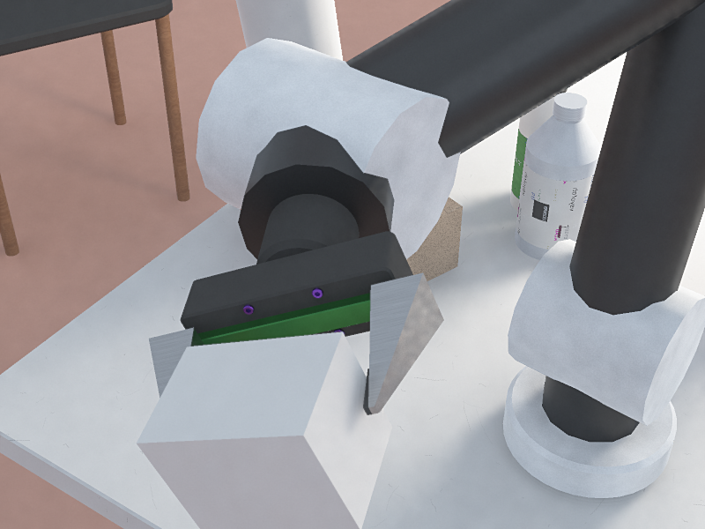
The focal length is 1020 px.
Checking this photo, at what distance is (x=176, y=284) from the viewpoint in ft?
3.202

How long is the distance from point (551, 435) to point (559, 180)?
269 millimetres

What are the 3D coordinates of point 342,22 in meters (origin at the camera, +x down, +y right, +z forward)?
(-0.698, -0.029, 2.957)

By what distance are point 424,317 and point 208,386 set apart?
95 mm

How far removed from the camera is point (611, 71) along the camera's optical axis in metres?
1.317

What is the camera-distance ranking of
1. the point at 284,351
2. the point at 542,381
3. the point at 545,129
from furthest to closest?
the point at 545,129 > the point at 542,381 > the point at 284,351

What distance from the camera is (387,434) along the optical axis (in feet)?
1.392

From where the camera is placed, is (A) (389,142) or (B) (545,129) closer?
(A) (389,142)

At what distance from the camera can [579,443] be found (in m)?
0.773

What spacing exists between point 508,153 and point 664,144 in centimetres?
51.8

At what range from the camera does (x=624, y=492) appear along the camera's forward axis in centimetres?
77.1

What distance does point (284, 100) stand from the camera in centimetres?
53.5

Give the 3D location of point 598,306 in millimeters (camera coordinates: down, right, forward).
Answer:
(29, 170, 709)

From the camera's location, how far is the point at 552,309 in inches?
28.58

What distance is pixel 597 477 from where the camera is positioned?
0.757m

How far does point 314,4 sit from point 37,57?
83.86 inches

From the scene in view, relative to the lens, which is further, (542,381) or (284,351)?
(542,381)

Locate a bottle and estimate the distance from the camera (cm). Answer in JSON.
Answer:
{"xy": [556, 177], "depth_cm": 94.5}
